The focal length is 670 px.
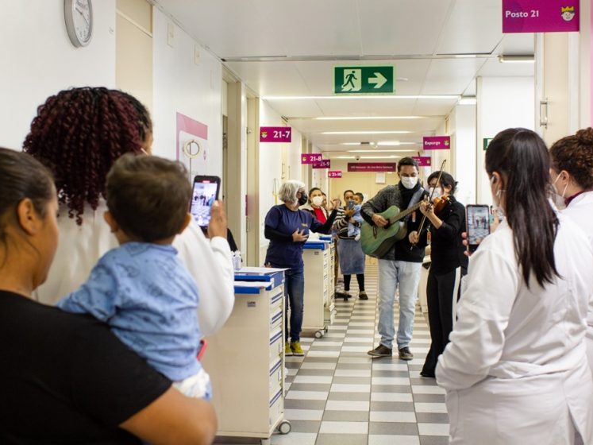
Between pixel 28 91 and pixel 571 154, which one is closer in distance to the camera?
pixel 571 154

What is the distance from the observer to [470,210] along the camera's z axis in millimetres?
3899

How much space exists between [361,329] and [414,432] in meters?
3.62

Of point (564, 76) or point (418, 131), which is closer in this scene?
point (564, 76)

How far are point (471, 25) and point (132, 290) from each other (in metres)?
6.49

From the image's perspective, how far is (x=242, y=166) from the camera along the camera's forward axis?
9983 millimetres

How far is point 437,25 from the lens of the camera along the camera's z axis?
6.82 meters

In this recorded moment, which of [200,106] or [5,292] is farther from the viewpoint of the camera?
[200,106]

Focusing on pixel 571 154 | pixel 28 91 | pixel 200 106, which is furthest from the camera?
pixel 200 106

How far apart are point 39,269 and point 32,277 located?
0.06 ft

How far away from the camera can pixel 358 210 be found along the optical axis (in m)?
10.4

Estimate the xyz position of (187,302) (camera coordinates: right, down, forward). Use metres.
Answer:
(-0.18, 0.13, 1.12)

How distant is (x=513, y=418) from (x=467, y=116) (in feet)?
36.3

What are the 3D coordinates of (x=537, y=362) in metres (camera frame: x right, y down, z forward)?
(0.65, 0.37, 1.81)

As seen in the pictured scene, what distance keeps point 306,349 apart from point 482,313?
504 cm

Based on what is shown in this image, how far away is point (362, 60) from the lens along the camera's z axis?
8444 millimetres

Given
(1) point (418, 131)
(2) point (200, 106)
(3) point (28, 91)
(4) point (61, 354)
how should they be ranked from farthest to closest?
1. (1) point (418, 131)
2. (2) point (200, 106)
3. (3) point (28, 91)
4. (4) point (61, 354)

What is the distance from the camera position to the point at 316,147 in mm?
20959

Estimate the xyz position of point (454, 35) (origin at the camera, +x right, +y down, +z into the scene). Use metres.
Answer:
(1.70, -2.01, 7.27)

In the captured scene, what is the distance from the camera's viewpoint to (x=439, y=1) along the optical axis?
19.8 feet

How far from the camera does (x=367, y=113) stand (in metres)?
13.3

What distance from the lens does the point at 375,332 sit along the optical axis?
297 inches

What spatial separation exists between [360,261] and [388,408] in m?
5.45
